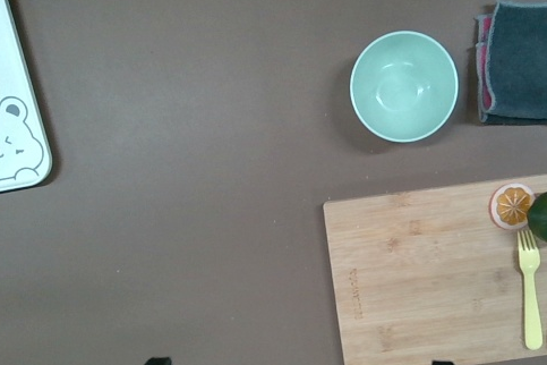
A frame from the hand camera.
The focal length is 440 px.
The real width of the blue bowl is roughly 118 mm.
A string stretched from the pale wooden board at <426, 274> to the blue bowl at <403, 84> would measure 235 mm.
